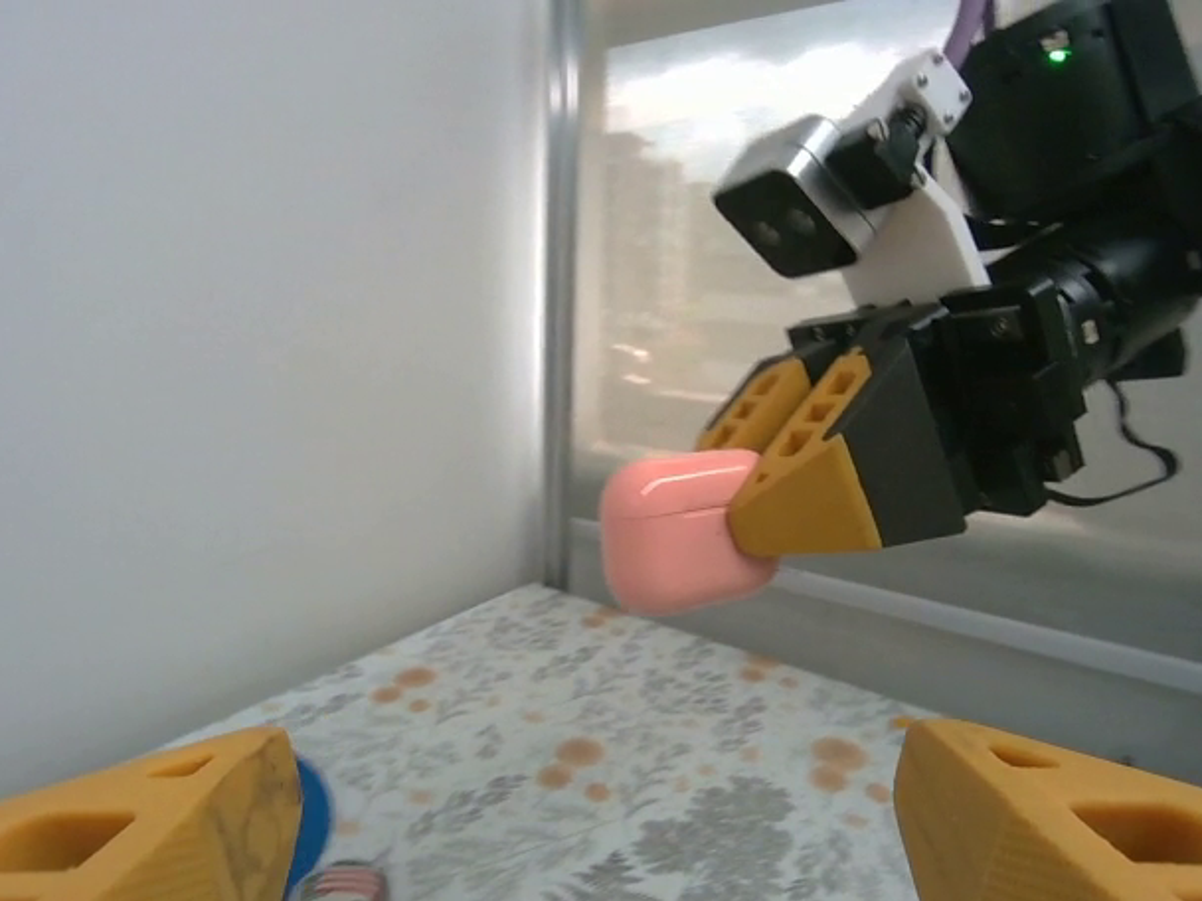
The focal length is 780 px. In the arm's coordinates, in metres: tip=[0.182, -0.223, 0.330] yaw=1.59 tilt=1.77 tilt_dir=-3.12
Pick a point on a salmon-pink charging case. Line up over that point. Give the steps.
Salmon-pink charging case: at (671, 554)
Where the gripper would land: below the picture
Offset right in the picture: about 0.021 m
Offset up in the picture: about 0.122 m
Picture right, in the arm's axes = (cos(yaw), sin(yaw)) = (cos(1.59), sin(1.59)) = (-0.019, 1.000)
Picture up, in the arm's axes = (-sin(yaw), cos(yaw)) = (-1.000, -0.019)
Move = offset right * picture right + offset up * picture up = 0.021 * (-0.019, 1.000) + 0.122 * (-1.000, -0.019) = (-0.122, 0.019) m
New position = tip + move = (0.182, -0.223) + (-0.122, 0.019) = (0.060, -0.204) m
Distance to move = sqrt((-0.122)^2 + 0.019^2) = 0.123 m
Lined up before moving (within 0.02 m)? 0.123 >= 0.02, so no
